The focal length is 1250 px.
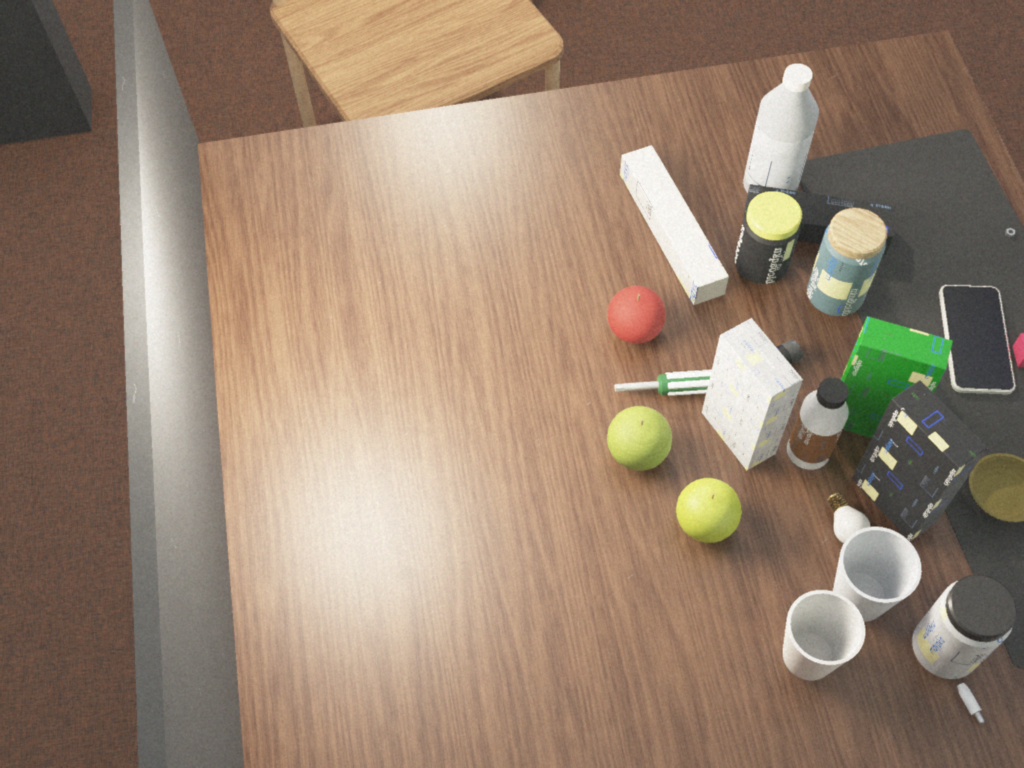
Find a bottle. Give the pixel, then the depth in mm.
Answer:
(819, 424), 1278 mm

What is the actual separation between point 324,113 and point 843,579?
78.25 inches

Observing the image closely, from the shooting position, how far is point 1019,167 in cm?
274.7

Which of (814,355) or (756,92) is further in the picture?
(756,92)

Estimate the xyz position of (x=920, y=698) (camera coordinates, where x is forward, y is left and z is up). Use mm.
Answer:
(1235, -404, -311)

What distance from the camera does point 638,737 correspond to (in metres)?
1.221

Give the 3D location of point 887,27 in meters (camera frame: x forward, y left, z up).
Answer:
(2.963, -0.892, 0.847)

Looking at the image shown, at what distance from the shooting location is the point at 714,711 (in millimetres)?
1232

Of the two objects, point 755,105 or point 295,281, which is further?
point 755,105

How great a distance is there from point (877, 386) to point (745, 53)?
5.990 feet

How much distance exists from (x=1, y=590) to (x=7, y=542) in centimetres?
9.5

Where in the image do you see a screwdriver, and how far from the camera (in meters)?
[673, 383], 1.390 meters

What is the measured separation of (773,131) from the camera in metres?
1.434

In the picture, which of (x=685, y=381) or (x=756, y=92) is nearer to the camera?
(x=685, y=381)

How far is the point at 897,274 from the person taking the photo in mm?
1483

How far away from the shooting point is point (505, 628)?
1278mm

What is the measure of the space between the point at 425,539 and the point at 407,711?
0.184m

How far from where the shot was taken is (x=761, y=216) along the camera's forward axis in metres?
1.404

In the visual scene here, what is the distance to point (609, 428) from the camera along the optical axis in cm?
134.5
